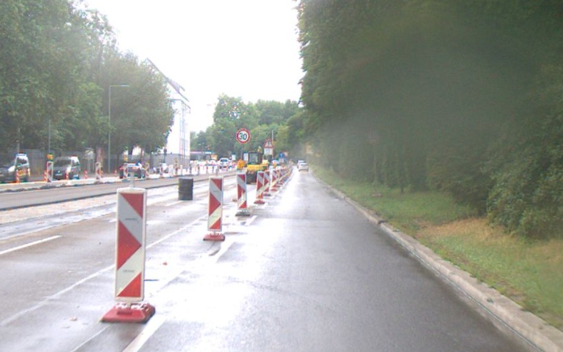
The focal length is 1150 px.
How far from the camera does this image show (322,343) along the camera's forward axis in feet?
30.9

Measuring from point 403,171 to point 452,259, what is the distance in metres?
35.2

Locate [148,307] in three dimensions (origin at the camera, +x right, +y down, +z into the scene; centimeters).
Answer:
(-133, 125, 1151)

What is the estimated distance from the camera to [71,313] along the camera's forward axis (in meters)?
11.1

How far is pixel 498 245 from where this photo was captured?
61.6 feet

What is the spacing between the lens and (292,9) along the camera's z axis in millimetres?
48172

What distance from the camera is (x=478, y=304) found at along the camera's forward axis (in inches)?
489

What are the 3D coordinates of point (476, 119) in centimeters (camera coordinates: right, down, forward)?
(442, -121, 2584)

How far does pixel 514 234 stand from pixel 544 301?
8.36 metres

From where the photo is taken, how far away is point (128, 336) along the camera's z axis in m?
9.56

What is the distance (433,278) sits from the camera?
611 inches

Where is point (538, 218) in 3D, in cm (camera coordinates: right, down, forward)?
(446, 71, 1982)

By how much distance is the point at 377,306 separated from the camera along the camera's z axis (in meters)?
12.2

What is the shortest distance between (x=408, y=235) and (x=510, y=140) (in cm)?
349

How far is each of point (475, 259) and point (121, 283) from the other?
7010 millimetres

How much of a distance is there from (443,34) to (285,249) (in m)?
7.55

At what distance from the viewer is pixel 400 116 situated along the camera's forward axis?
52071 millimetres

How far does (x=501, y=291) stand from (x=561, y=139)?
8.60 metres
